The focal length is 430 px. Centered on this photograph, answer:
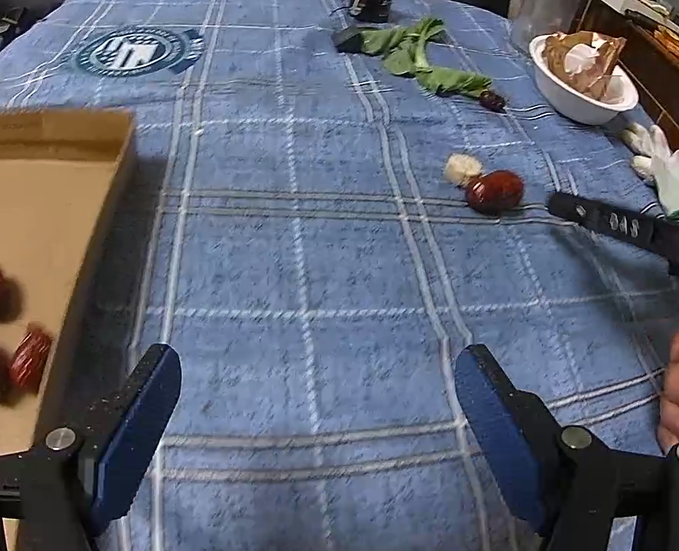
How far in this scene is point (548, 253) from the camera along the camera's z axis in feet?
0.943

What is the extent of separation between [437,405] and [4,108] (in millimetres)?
389

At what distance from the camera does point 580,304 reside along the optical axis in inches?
10.37

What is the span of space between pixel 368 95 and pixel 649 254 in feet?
0.955

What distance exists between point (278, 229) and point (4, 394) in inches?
7.07

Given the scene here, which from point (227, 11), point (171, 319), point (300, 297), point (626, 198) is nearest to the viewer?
point (171, 319)

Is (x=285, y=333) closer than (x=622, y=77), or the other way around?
(x=285, y=333)

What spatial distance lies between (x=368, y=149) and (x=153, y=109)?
16.9cm

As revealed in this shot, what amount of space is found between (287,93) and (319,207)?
0.141 meters

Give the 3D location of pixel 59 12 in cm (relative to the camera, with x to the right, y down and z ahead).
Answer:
(-36.8, -33.8, 39.5)

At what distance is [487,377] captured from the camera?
3.95 inches

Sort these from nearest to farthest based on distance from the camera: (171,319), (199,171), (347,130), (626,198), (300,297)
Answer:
1. (171,319)
2. (300,297)
3. (199,171)
4. (347,130)
5. (626,198)

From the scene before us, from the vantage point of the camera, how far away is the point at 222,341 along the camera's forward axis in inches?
8.04

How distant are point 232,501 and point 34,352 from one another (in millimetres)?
107

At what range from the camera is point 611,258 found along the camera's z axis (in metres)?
0.300

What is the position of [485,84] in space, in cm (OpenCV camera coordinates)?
(16.1, -20.3, 41.5)

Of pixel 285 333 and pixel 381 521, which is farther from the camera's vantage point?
pixel 285 333

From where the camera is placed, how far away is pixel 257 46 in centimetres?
39.3

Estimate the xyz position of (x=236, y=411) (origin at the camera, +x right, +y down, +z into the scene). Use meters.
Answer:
(-0.046, 0.063, 0.184)

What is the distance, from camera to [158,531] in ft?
0.469

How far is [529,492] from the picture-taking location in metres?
0.070

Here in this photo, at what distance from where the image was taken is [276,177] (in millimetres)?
281

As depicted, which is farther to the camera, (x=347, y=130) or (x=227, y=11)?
(x=227, y=11)
